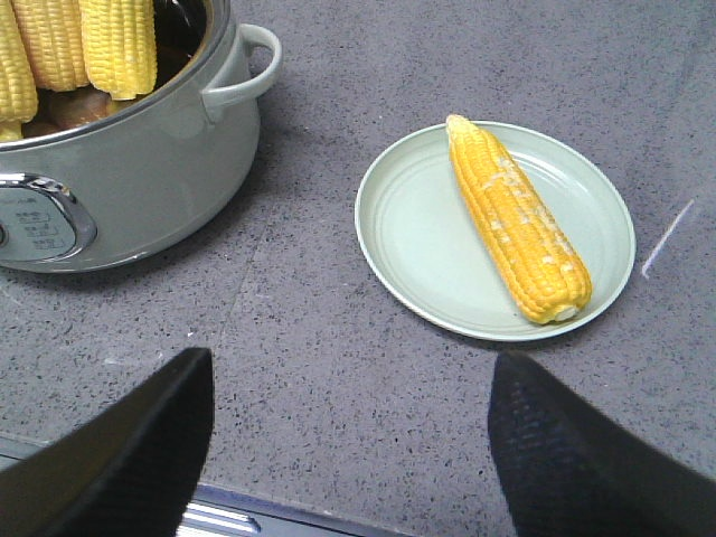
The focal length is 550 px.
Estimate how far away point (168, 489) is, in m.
0.092
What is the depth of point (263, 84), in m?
0.335
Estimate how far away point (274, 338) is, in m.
0.371
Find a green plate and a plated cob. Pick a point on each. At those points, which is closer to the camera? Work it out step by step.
Green plate: at (408, 241), depth ≈ 40.7 cm
Plated cob: at (517, 220), depth ≈ 36.4 cm
Comparison: 36.4 < 40.7
Answer: plated cob
